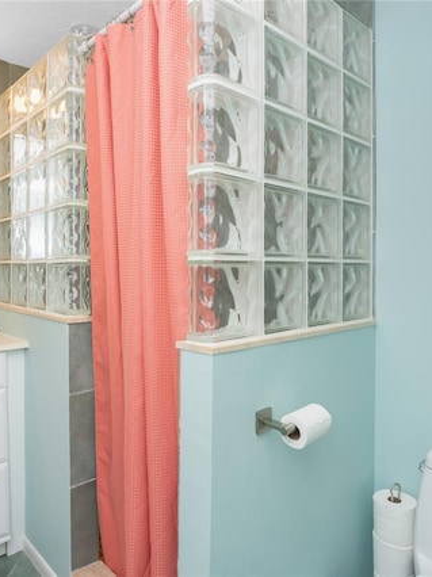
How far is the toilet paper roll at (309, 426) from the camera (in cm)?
110.8
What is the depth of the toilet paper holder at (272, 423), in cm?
113.5
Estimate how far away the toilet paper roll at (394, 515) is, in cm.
132.5
